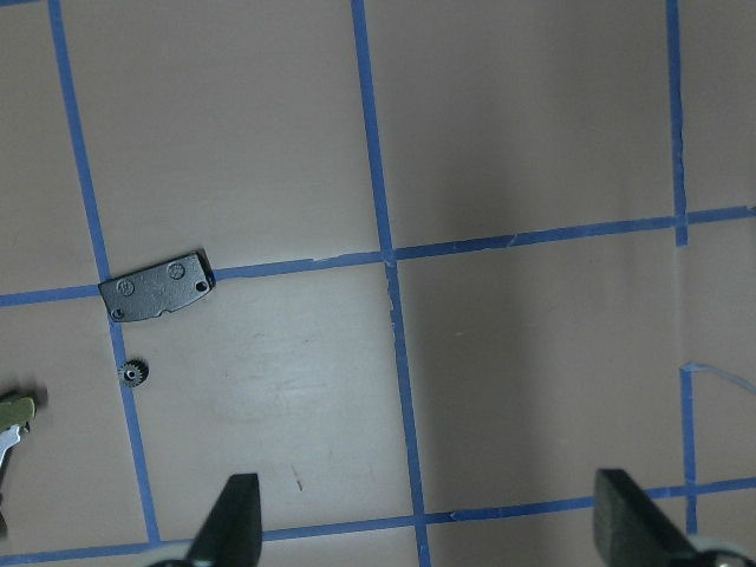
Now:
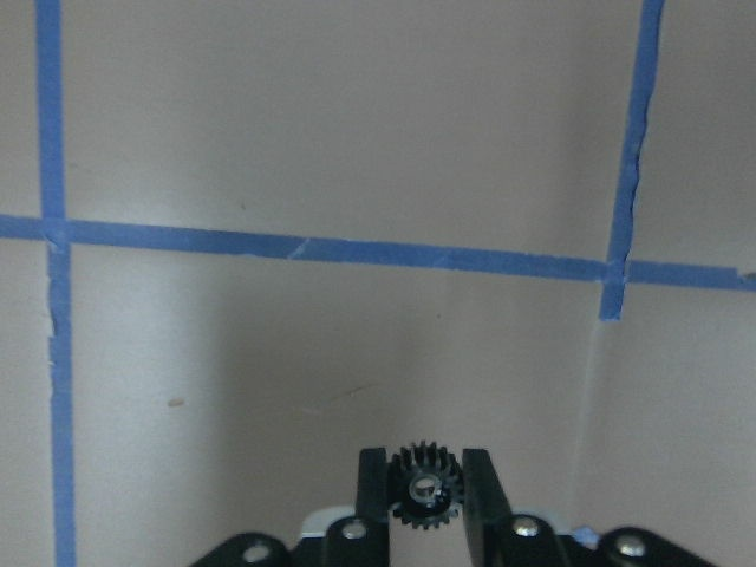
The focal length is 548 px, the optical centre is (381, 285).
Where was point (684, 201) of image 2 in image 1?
[710, 176]
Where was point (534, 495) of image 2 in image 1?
[658, 349]
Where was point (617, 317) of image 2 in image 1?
[685, 244]
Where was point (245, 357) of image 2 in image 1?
[492, 302]
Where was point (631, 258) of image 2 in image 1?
[687, 211]
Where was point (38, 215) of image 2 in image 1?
[379, 249]
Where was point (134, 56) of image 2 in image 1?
[417, 161]
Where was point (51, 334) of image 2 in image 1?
[391, 308]
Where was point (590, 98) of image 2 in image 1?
[650, 134]
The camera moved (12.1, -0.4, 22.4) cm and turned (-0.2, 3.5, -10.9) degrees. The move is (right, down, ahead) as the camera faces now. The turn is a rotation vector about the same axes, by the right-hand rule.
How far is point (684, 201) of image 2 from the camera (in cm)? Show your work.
In image 1: (710, 176)
Lens distortion: small
Corrected for the turn = (710, 176) rotated by (0.2, -3.5, 10.9) degrees = (680, 237)
Disparity in y = 237 - 201 = 36 px
Pixels from centre = 237 - 285 = -48 px
Depth = (focal length * move down - pixels from centre * move ahead) / disparity = (548 * (-0.4) - (-48) * 22.4) / 36 = (-219.2 - (-1075.2)) / 36 = 856 / 36 = 23.8 cm
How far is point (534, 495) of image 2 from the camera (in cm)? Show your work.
In image 1: (658, 349)
Lens distortion: small
Corrected for the turn = (658, 349) rotated by (0.2, -3.5, 10.9) degrees = (601, 392)
Disparity in y = 392 - 495 = -103 px
Pixels from centre = 392 - 285 = 107 px
Depth = (focal length * move down - pixels from centre * move ahead) / disparity = (548 * (-0.4) - 107 * 22.4) / (-103) = (-219.2 - 2396.8) / (-103) = -2616 / (-103) = 25.4 cm
